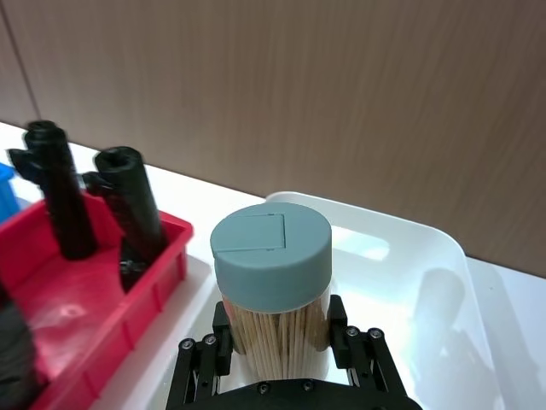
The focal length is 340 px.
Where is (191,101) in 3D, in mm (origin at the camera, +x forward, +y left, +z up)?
(498, 118, 155)

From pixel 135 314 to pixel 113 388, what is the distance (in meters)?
0.065

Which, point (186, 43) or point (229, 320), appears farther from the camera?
point (186, 43)

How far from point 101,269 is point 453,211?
0.460 m

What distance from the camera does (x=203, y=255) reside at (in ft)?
1.429

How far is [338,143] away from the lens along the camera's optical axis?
460 mm

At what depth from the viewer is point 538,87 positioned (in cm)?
35.2

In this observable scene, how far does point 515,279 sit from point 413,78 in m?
0.316

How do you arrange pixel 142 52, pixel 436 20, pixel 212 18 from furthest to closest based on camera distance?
pixel 142 52, pixel 212 18, pixel 436 20

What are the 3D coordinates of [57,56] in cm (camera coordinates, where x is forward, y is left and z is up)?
(53.3, 34.2, 23.8)

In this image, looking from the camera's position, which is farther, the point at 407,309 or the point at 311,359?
the point at 407,309

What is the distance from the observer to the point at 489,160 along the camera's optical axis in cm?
40.8

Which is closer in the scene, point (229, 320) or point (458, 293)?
point (229, 320)

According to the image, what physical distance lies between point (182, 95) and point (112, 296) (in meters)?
0.298

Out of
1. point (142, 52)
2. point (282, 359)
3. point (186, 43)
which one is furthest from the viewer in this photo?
point (142, 52)

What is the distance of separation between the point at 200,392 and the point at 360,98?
0.385 meters

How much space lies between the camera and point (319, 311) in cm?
12.8

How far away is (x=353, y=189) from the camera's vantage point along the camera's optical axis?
492 mm

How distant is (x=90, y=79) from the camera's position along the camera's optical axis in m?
0.536

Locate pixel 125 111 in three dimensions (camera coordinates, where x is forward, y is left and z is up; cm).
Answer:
(54.8, 23.8, 15.4)

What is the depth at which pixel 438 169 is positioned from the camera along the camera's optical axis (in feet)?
1.427

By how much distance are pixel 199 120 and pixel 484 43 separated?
37.3cm

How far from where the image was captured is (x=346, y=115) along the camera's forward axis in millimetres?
436
